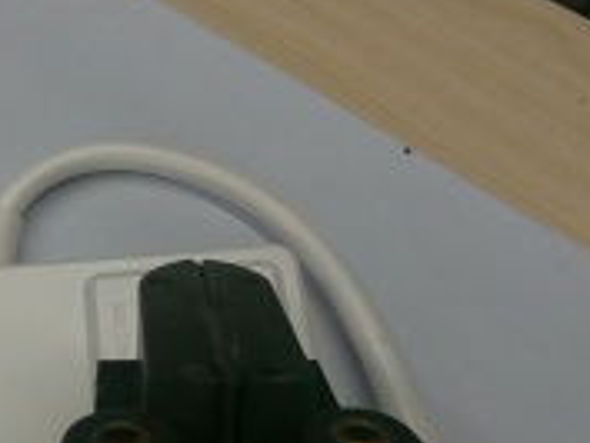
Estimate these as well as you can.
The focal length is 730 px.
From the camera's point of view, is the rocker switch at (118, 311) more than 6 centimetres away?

yes

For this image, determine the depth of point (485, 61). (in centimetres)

Depth: 23.4 centimetres.

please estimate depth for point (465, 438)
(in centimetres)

The depth is 16.1 centimetres.

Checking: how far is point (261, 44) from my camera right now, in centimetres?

Approximately 22.3 centimetres.

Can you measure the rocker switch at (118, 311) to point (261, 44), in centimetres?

About 11.6 centimetres apart.

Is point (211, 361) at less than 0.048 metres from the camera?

no

